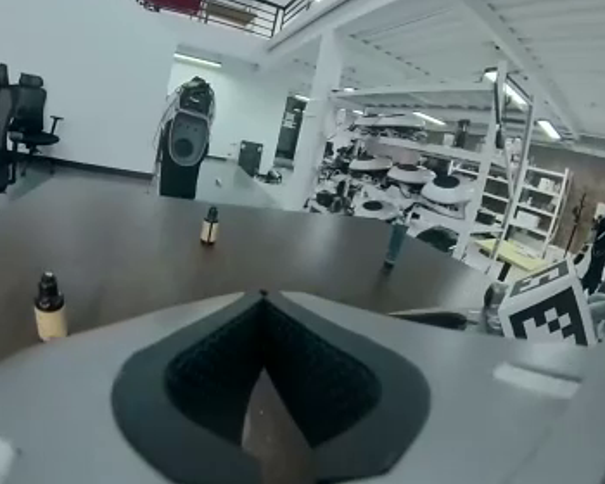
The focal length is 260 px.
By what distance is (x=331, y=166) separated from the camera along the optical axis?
2632 mm

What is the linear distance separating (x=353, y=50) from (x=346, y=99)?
1329mm

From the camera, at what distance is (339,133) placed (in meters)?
2.561

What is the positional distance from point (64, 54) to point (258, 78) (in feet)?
13.780

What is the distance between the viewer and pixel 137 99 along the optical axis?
2638mm

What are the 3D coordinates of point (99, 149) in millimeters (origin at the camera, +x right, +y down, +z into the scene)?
(-2683, -1093, 2672)

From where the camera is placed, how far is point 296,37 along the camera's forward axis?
3.205 m

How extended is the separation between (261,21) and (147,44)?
3149mm

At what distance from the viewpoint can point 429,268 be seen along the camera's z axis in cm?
70.4

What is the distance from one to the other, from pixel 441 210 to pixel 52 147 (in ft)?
14.023

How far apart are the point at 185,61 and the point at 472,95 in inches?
213.03

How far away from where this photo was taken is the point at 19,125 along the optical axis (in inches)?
71.18

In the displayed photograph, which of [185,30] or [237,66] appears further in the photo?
[237,66]

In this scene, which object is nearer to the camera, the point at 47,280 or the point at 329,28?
the point at 47,280

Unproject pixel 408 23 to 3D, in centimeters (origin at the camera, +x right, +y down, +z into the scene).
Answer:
(134.9, -240.2, 226.8)

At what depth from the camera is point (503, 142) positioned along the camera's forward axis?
1.245 m

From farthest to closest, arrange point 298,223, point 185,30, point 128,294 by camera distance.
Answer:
point 185,30 > point 298,223 > point 128,294

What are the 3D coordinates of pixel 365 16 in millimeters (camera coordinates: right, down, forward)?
(732, -2192, 1986)

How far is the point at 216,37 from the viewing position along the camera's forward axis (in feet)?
12.205

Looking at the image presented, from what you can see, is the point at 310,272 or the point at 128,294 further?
the point at 310,272

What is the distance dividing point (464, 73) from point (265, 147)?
15.038 feet

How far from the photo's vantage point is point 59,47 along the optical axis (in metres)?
1.768

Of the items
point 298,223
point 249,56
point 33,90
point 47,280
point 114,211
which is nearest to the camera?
point 47,280
